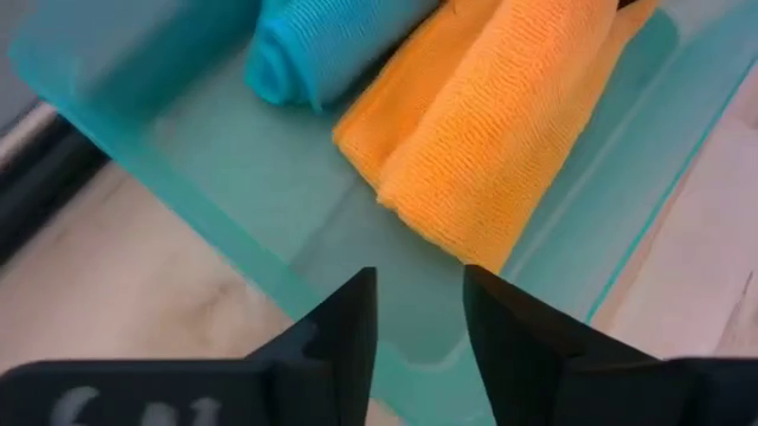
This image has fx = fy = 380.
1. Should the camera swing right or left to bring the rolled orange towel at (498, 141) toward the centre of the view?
Right.
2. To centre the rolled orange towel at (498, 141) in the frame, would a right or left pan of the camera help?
Right.
